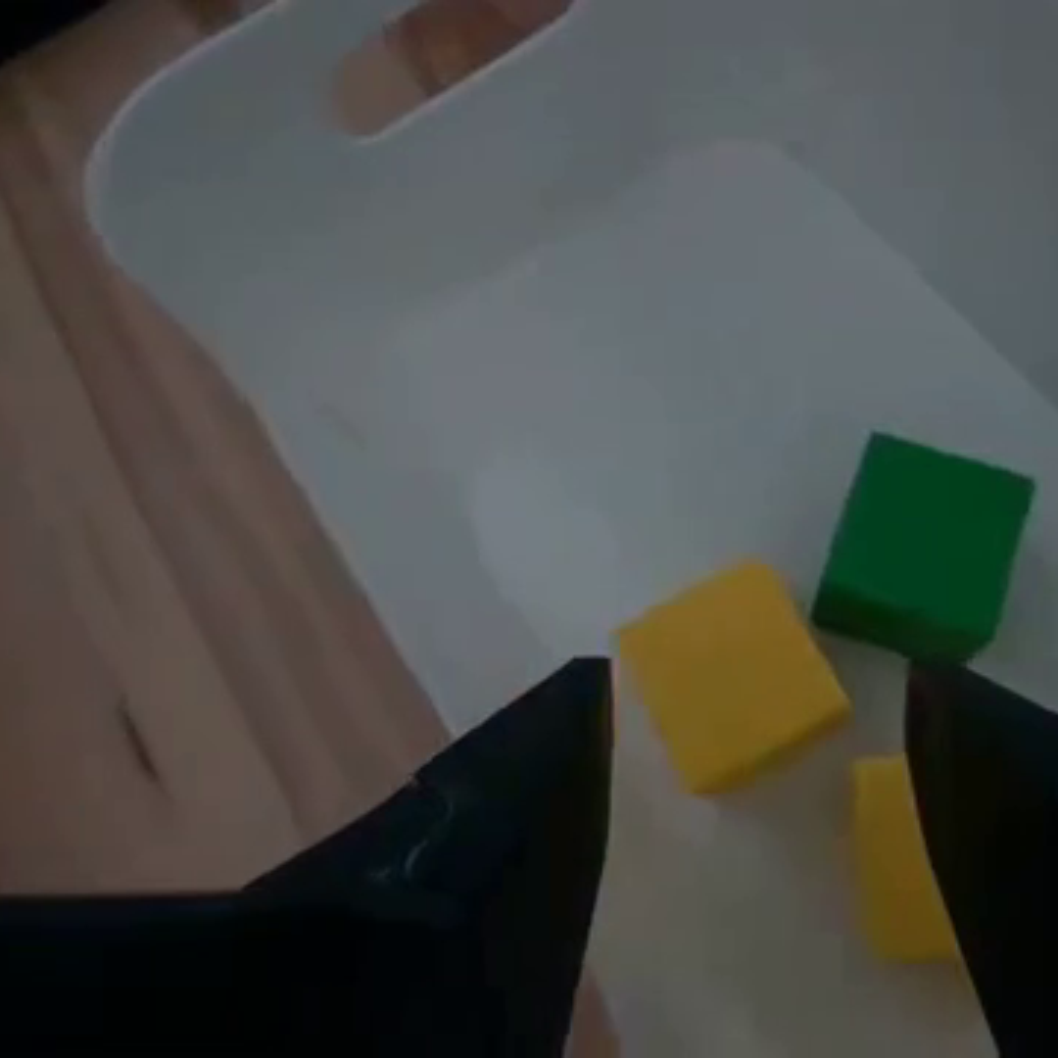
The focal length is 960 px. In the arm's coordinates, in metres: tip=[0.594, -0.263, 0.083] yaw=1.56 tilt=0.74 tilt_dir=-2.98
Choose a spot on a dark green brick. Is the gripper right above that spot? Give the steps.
Dark green brick: at (924, 545)
Spot straight below the gripper: (786, 757)
Offset right in the image ≈ 0.025 m
Offset up in the image ≈ 0.034 m
Image right, in the arm's axes = (cos(yaw), sin(yaw)) = (cos(1.56), sin(1.56)) = (0.011, 1.000)
Image up, in the arm's axes = (-sin(yaw), cos(yaw)) = (-1.000, 0.011)
Move = offset right × image right + offset up × image up = 0.025 × (0.011, 1.000) + 0.034 × (-1.000, 0.011) = (-0.034, 0.025) m
Target = tip + move = (0.594, -0.263) + (-0.034, 0.025) = (0.560, -0.238) m
Length of the move = √((-0.034)² + 0.025²) = 0.042 m
Lined up (within 0.02 m)? 0.042 ≥ 0.02, so no
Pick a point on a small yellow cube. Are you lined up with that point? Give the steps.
Small yellow cube: at (721, 659)
Spot straight below the gripper: (786, 757)
Offset right in the image ≈ -0.010 m
Offset up in the image ≈ 0.016 m
Image right, in the arm's axes = (cos(yaw), sin(yaw)) = (cos(1.56), sin(1.56)) = (0.011, 1.000)
Image up, in the arm's axes = (-sin(yaw), cos(yaw)) = (-1.000, 0.011)
Move = offset right × image right + offset up × image up = -0.010 × (0.011, 1.000) + 0.016 × (-1.000, 0.011) = (-0.016, -0.010) m
Target = tip + move = (0.594, -0.263) + (-0.016, -0.010) = (0.578, -0.273) m
Length of the move = √((-0.016)² + (-0.010)²) = 0.019 m
Lined up (within 0.02 m)? 0.019 < 0.02, so yes
